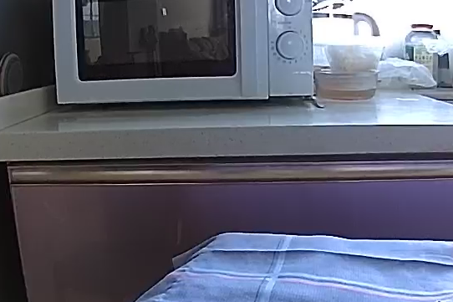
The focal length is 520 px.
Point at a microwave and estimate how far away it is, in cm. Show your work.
Location: (194, 25)
Opposite edges: (54, 32), (311, 25)
Size in pixels = sqrt((311 - 54)**2 + (32 - 25)**2) = 257 px
True size ~ 45.7 cm
Distance from the camera = focal length * true size / size in pixels = 520 * 45.7 / 257 = 92.5 cm
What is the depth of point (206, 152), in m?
0.699
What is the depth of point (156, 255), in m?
0.730
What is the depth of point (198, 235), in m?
0.719
